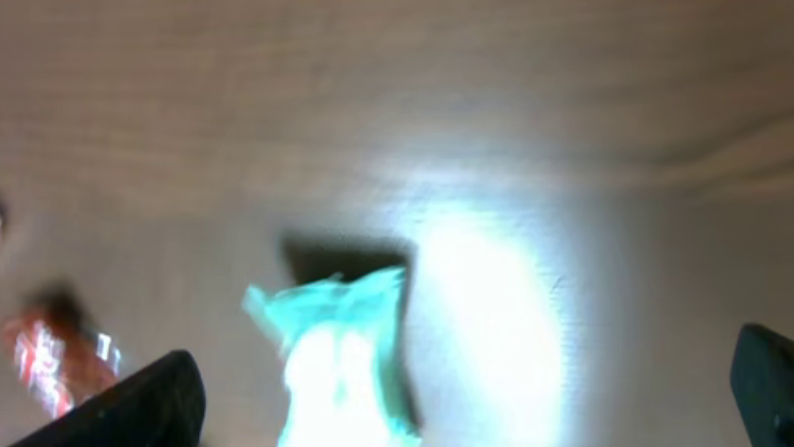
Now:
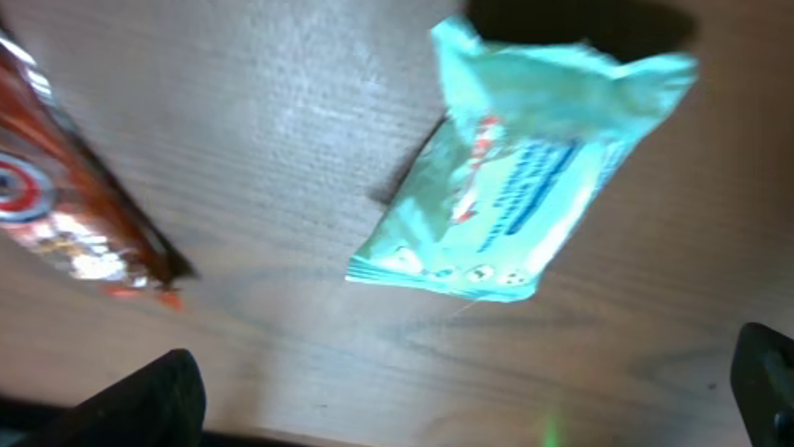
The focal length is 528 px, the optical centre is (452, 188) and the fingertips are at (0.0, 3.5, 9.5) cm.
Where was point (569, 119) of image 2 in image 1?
[331, 319]
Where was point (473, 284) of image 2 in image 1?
out of view
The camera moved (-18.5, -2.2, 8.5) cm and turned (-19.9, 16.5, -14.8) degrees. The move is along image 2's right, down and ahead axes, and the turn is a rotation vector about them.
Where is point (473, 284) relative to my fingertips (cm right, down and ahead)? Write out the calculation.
In image 1: out of view, so can't triangulate
Estimated depth ≈ 21.4 cm
Right of the camera = (x - centre x) · depth / focal length = (473 - 452) · 21.4 / 528 = 0.9 cm
Down from the camera = (y - centre y) · depth / focal length = (284 - 188) · 21.4 / 528 = 3.9 cm
Offset = (right, down, depth) - fingertips = (0.9, 3.9, 21.4) - (0.0, 3.5, 9.5) = (0.9, 0.4, 11.9) cm
Would the fingertips close on that exact spot? no
